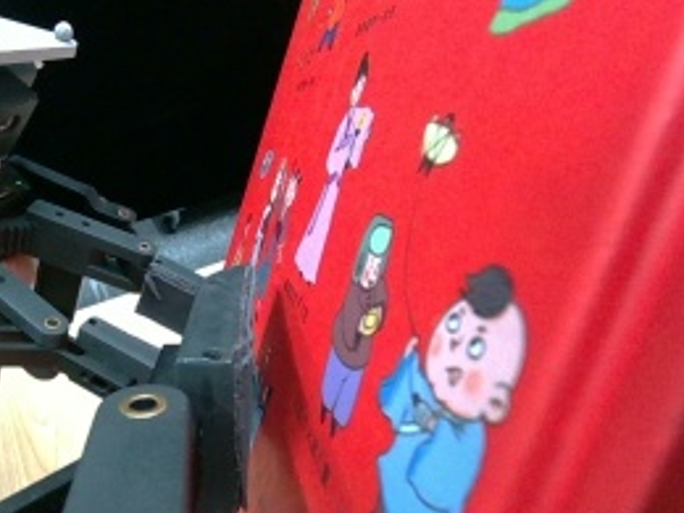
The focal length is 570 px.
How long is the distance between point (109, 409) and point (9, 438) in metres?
0.298

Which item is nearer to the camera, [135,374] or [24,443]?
[135,374]

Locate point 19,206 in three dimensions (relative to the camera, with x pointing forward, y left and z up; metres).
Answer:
(0.199, 0.119, 0.019)

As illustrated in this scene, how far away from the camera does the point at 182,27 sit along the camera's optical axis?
3.913 ft

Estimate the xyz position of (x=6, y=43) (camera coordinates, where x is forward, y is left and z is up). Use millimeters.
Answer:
(162, 100, 64)

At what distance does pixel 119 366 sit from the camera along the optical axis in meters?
0.161

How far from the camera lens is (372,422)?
6.8 centimetres

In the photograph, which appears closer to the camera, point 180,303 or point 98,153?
point 180,303

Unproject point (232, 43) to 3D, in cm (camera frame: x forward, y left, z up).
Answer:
(129.0, 25.0, 48.3)

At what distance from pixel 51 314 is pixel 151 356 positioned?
3.2 cm

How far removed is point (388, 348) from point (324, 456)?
21 mm

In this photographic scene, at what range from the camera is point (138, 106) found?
122.5 cm

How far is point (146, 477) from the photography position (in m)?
0.062

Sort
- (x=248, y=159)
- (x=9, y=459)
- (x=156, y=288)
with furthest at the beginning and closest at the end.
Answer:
1. (x=248, y=159)
2. (x=9, y=459)
3. (x=156, y=288)

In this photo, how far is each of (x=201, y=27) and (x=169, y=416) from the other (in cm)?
129.1

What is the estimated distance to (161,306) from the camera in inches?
8.24

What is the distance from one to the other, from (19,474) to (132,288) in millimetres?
160

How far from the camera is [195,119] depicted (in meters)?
1.338

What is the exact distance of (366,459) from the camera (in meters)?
0.067

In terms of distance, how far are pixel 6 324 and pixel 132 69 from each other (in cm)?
114.6

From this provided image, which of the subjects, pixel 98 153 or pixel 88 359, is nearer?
pixel 88 359

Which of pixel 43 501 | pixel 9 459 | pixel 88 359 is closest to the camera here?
pixel 43 501

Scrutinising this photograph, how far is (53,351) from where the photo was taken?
0.156 meters
